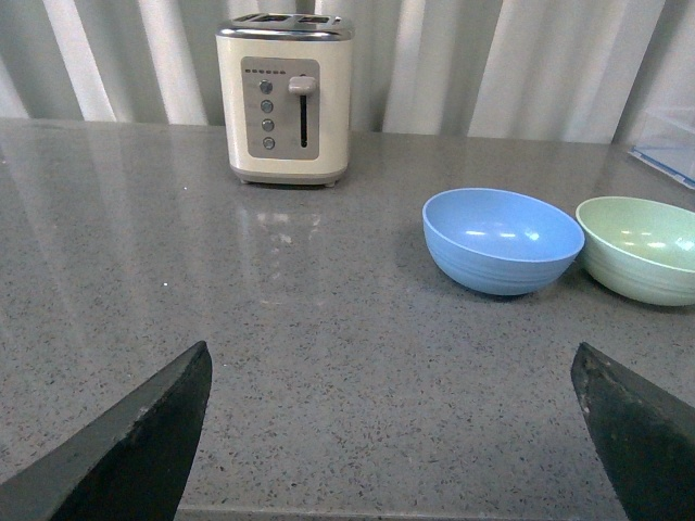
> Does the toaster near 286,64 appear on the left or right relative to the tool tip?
Left.
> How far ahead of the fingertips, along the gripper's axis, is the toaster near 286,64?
Roughly 43.4 centimetres.
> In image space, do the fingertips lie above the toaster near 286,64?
No.
